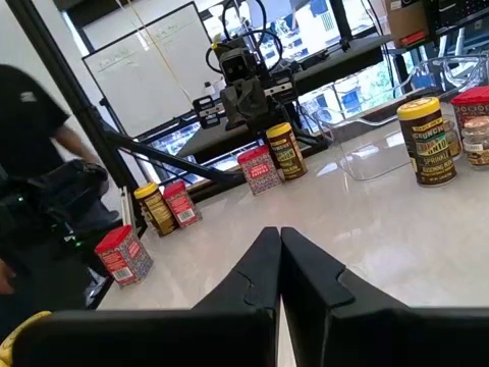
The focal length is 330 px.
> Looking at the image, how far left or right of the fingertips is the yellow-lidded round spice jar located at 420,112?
Relative to the jaws, the side-to-side position of the yellow-lidded round spice jar located at 420,112 is 19.3 centimetres right.
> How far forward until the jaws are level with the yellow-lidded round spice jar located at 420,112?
Along the tool axis, the yellow-lidded round spice jar located at 420,112 sits beyond the tool tip by 30.9 centimetres.
